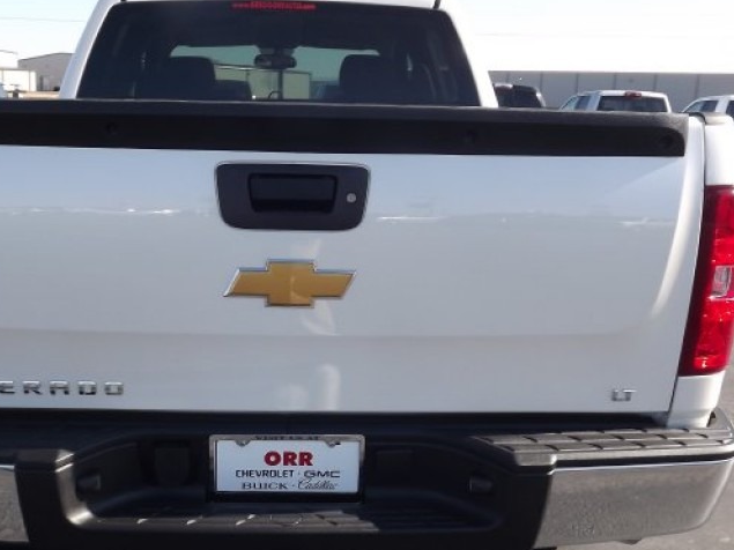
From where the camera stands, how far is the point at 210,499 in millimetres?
2458

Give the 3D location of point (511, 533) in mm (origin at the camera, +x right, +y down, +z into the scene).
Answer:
(368, 660, 2463)

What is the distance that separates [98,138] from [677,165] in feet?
4.73

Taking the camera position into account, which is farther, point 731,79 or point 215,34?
point 731,79

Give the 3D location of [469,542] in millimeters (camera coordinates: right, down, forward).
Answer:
(262, 685, 2463)

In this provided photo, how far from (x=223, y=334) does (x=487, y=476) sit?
763 millimetres

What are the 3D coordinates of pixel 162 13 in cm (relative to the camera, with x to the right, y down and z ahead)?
(-94, -120, 443)

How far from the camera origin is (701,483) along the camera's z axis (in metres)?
2.62

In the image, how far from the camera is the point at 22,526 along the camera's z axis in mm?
2356

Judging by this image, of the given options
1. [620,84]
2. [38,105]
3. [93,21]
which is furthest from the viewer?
[620,84]

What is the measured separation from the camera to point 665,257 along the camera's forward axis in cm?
249

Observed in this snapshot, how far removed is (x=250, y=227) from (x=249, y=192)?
9 centimetres

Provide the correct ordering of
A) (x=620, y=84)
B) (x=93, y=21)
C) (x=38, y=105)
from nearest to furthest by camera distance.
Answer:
1. (x=38, y=105)
2. (x=93, y=21)
3. (x=620, y=84)

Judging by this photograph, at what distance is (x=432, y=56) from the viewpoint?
182 inches

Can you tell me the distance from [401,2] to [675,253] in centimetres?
244

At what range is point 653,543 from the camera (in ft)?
13.0

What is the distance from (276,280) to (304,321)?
0.13 m

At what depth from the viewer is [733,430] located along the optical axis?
2.75m

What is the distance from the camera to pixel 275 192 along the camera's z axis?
93.4 inches

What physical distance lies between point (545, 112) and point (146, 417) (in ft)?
4.18

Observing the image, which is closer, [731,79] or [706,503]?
[706,503]

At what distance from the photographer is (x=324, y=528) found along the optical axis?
7.82 ft

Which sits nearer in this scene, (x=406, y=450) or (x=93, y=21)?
(x=406, y=450)
